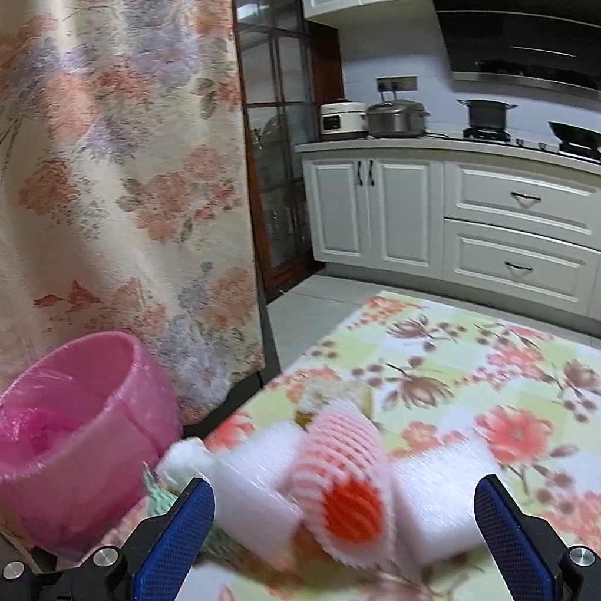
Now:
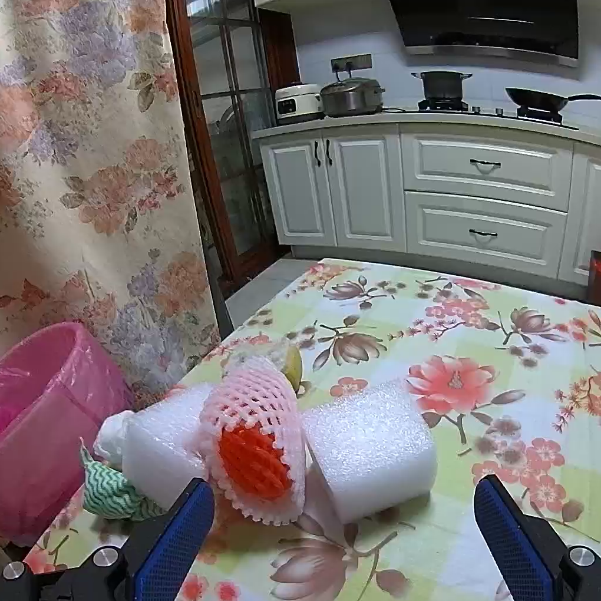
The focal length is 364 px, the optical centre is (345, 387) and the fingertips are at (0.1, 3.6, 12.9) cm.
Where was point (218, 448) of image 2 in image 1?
[324, 498]
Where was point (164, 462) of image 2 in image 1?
[256, 504]
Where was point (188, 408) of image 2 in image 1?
[276, 449]
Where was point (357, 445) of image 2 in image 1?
[437, 493]
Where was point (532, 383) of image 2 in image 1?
[584, 438]
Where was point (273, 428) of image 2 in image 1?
[377, 481]
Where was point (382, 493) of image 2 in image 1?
[463, 541]
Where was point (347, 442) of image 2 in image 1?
[429, 490]
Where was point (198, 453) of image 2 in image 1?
[293, 498]
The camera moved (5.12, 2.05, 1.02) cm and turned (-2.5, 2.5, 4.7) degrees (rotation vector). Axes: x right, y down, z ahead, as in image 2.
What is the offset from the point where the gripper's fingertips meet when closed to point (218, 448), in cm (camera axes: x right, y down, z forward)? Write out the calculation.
Match in image 1: (324, 498)
Lens distortion: small
Without the rotation = (324, 498) rotated by (2.5, -2.5, -4.7) degrees = (317, 483)
Disparity in x = 317 − 218 = 99 px
Pixels from centre = 317 − 345 = -28 px
Depth = (focal length × move right − pixels from centre × move ahead) ÷ disparity = (364 × 5.12 − (-28) × 1.02) ÷ 99 = (1863.68 − (-28.56)) ÷ 99 = 1892.24 ÷ 99 = 19.1 cm
Right of the camera ≈ -7.0 cm
Down from the camera ≈ 3.4 cm
From the fingertips = (right, down, depth) − fingertips = (-7.0, 3.4, 19.1) − (0.1, 3.6, 12.9) = (-7.1, -0.2, 6.2) cm
Would closing now pinch that exact spot? no
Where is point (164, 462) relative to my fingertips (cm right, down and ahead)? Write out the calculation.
Match in image 1: (256, 504)
Lens distortion: too large to triangulate
Estimated depth ≈ 19.3 cm
Right of the camera ≈ -10.7 cm
Down from the camera ≈ 4.5 cm
From the fingertips = (right, down, depth) − fingertips = (-10.7, 4.5, 19.3) − (0.1, 3.6, 12.9) = (-10.8, 0.9, 6.4) cm
Would closing now pinch that exact spot? no
